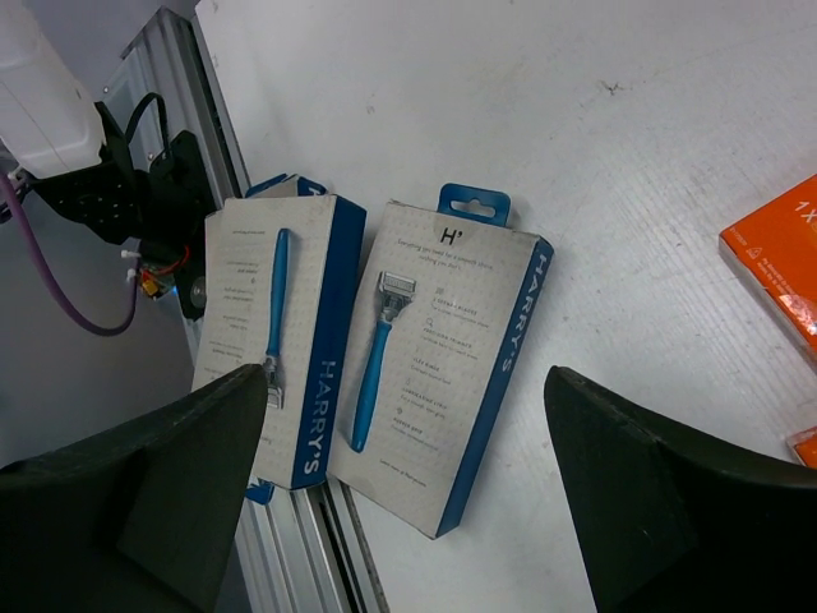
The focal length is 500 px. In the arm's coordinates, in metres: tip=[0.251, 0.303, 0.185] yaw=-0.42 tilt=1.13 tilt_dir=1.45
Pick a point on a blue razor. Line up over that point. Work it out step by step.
Blue razor: at (396, 287)
Spot straight below the gripper: (556, 381)
Error right in the image ≈ -0.092 m
Error up in the image ≈ 0.061 m
Image right, in the arm's axes = (cos(yaw), sin(yaw)) = (cos(-0.42), sin(-0.42)) = (0.913, -0.408)
Image up, in the arm's axes = (-sin(yaw), cos(yaw)) = (0.408, 0.913)
Move = error right · image right + error up · image up = -0.092 · (0.913, -0.408) + 0.061 · (0.408, 0.913) = (-0.059, 0.093) m
Goal = tip + move = (0.251, 0.303) + (-0.059, 0.093) = (0.192, 0.396) m
Distance to move = √((-0.059)² + 0.093²) = 0.110 m
Lined up to begin with (within 0.02 m)? 0.110 ≥ 0.02, so no
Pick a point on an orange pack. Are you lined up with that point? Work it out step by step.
Orange pack: at (770, 248)
Spot straight below the gripper: (556, 381)
Error right in the image ≈ 0.111 m
Error up in the image ≈ 0.061 m
Image right, in the arm's axes = (cos(yaw), sin(yaw)) = (cos(-0.42), sin(-0.42)) = (0.913, -0.408)
Image up, in the arm's axes = (-sin(yaw), cos(yaw)) = (0.408, 0.913)
Move = error right · image right + error up · image up = 0.111 · (0.913, -0.408) + 0.061 · (0.408, 0.913) = (0.126, 0.010) m
Goal = tip + move = (0.251, 0.303) + (0.126, 0.010) = (0.377, 0.313) m
Distance to move = √(0.126² + 0.010²) = 0.126 m
Lined up (within 0.02 m)? 0.126 ≥ 0.02, so no
